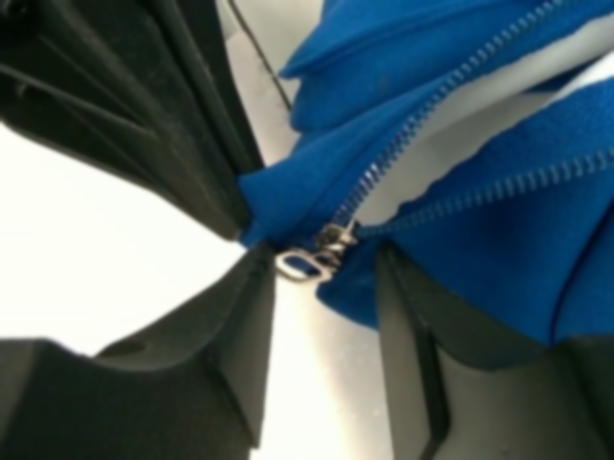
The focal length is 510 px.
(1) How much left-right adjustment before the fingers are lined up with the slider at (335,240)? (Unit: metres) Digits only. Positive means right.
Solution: 0.003
